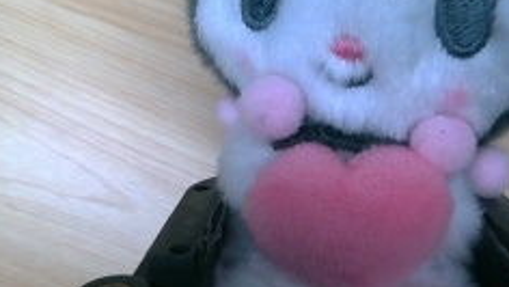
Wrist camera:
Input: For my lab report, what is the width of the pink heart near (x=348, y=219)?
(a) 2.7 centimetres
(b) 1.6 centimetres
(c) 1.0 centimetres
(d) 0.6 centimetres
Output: a
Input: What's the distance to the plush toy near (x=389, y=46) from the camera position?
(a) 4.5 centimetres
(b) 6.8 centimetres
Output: b
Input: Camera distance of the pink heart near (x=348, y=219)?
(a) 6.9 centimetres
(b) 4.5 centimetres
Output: a
